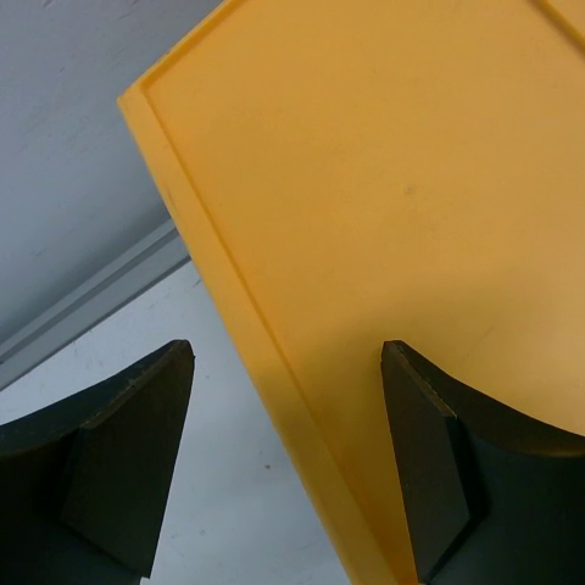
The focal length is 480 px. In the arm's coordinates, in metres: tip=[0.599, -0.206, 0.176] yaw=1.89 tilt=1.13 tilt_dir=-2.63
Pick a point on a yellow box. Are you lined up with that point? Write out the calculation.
Yellow box: pixel (453, 177)
Going straight down, the gripper lands at: (297, 354)
Error right in the image: about 0.053 m
Error up in the image: about 0.054 m
Image right, in the arm's axes = (cos(yaw), sin(yaw)) = (cos(1.89), sin(1.89)) = (-0.314, 0.949)
Image up, in the arm's axes = (-sin(yaw), cos(yaw)) = (-0.949, -0.314)
Move = error right * image right + error up * image up = 0.053 * (-0.314, 0.949) + 0.054 * (-0.949, -0.314) = (-0.068, 0.033) m
New position = tip + move = (0.599, -0.206) + (-0.068, 0.033) = (0.531, -0.173) m
Length of the move = sqrt((-0.068)^2 + 0.033^2) = 0.076 m
Lined up (within 0.02 m)? 0.076 >= 0.02, so no
